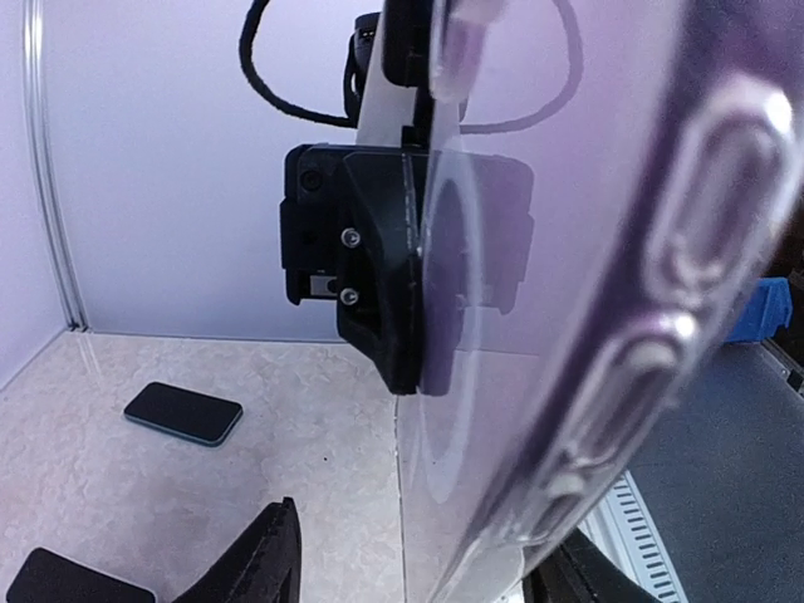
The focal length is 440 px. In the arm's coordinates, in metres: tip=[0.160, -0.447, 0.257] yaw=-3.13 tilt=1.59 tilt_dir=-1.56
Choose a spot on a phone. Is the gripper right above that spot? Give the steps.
Phone: pixel (196, 417)
Where the gripper would land: below the image
Error right in the image ~ -0.240 m
Error up in the image ~ 0.301 m
Image right, in the arm's axes = (cos(yaw), sin(yaw)) = (cos(-3.13), sin(-3.13)) = (-1.000, -0.012)
Image up, in the arm's axes = (-sin(yaw), cos(yaw)) = (0.012, -1.000)
Move = error right * image right + error up * image up = -0.240 * (-1.000, -0.012) + 0.301 * (0.012, -1.000) = (0.244, -0.298) m
Target = tip + move = (0.160, -0.447) + (0.244, -0.298) = (0.404, -0.745) m
Length of the move = sqrt(0.244**2 + (-0.298)**2) = 0.385 m
Lined up (within 0.02 m)? 0.385 >= 0.02, so no
